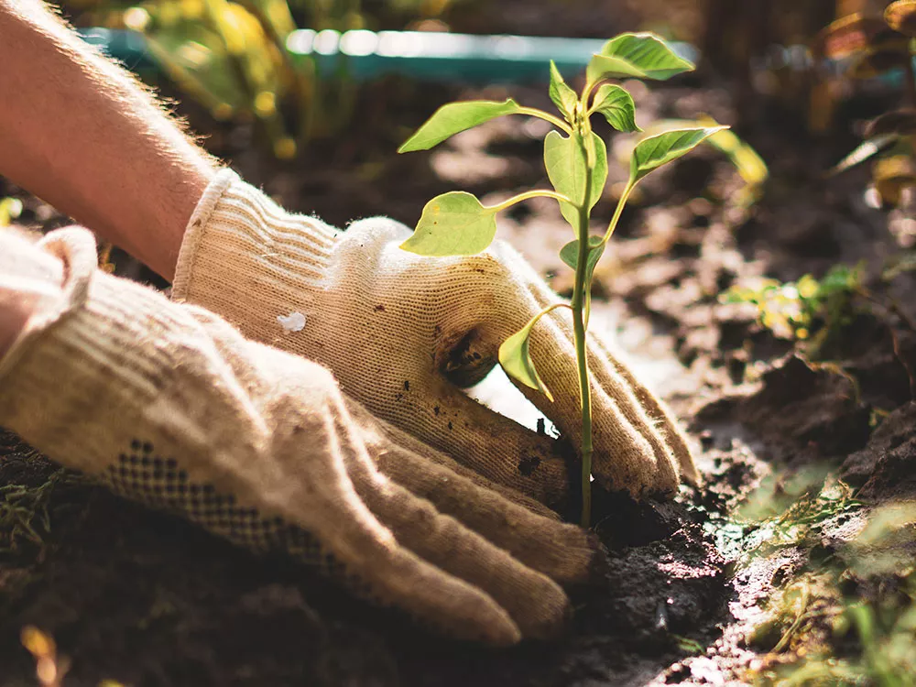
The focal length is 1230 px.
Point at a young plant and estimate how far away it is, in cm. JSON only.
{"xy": [571, 187], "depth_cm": 44.3}
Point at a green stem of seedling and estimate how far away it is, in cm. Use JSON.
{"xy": [581, 331], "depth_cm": 43.4}
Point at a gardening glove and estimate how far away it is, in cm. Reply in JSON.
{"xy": [425, 339], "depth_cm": 49.4}
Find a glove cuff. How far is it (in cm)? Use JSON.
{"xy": [247, 248], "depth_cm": 50.8}
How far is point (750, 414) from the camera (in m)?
0.58
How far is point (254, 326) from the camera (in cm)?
50.6
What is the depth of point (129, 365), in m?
0.41
